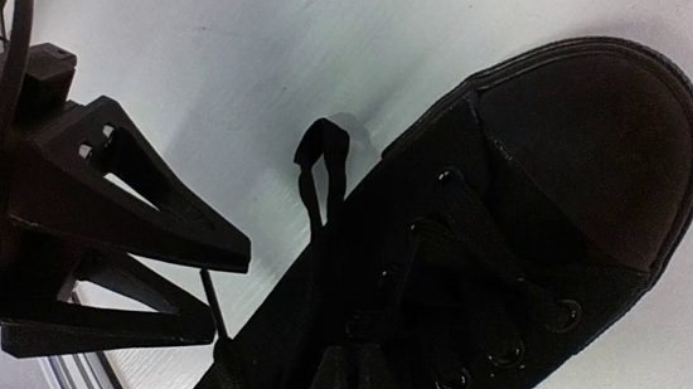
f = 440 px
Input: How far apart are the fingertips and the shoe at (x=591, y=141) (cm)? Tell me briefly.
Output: About 8 cm from the shoe at (x=591, y=141).
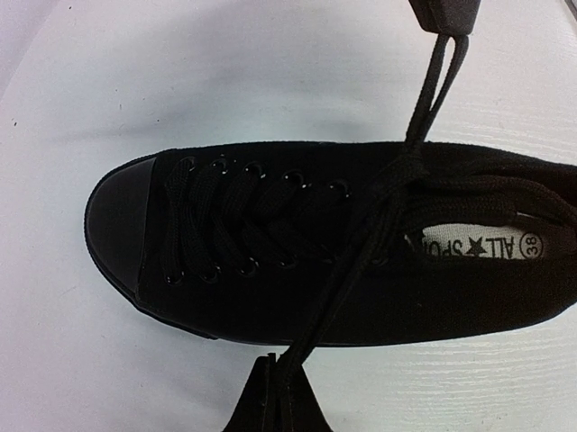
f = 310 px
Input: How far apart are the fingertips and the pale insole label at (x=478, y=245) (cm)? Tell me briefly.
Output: About 8 cm from the pale insole label at (x=478, y=245).
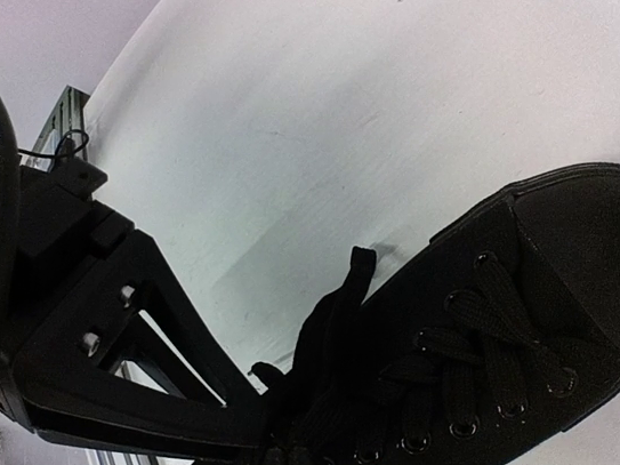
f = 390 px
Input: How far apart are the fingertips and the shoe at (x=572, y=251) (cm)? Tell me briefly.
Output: About 10 cm from the shoe at (x=572, y=251).
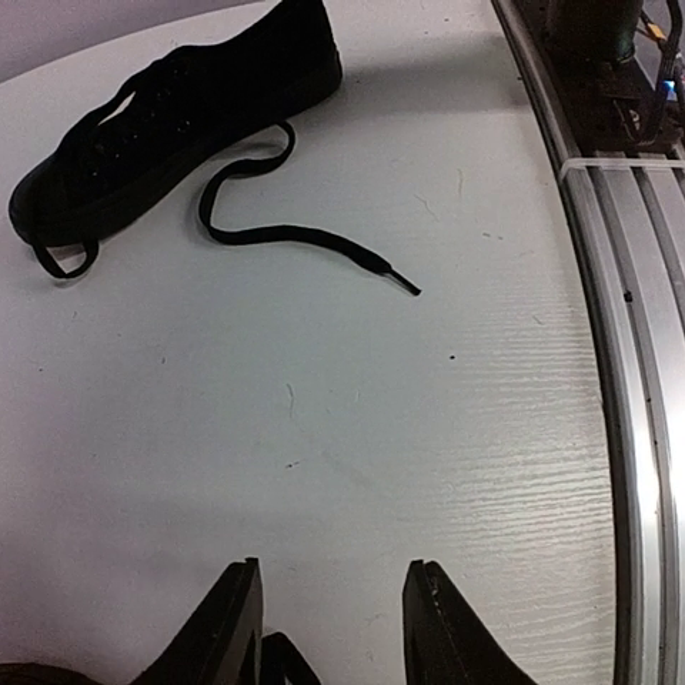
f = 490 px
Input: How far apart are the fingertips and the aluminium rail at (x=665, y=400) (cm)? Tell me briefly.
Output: About 18 cm from the aluminium rail at (x=665, y=400).
